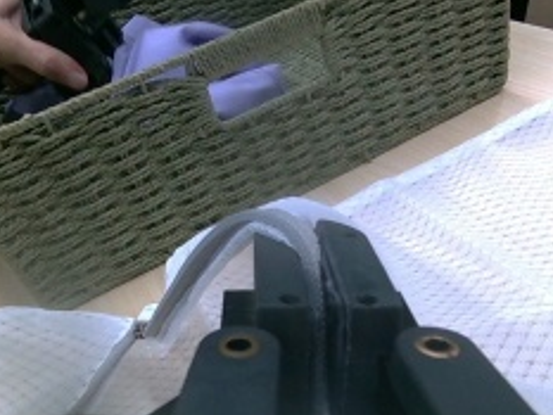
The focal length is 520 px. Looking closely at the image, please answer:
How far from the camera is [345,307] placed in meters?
0.08

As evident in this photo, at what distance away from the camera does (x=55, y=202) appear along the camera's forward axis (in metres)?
0.29

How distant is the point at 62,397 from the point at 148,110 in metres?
0.16

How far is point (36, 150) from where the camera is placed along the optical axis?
27.5cm

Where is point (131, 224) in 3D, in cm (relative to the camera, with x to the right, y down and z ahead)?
(-9.0, 1.0, 31.8)

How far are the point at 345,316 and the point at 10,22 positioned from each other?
0.38 metres

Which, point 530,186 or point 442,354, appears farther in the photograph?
point 530,186

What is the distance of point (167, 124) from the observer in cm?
30.3

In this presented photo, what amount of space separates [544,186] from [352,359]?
28.0 centimetres

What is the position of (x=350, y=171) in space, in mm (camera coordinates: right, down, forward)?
(52, -25, 371)

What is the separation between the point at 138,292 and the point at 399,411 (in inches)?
10.79

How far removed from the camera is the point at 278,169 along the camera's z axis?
0.35 meters

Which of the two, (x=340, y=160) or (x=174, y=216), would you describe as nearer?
(x=174, y=216)

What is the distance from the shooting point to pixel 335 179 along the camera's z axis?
1.213ft

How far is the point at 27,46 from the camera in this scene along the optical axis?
0.35 m

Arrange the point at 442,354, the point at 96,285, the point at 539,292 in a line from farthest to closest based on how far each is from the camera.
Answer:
the point at 96,285 → the point at 539,292 → the point at 442,354

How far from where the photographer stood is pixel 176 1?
0.51 metres
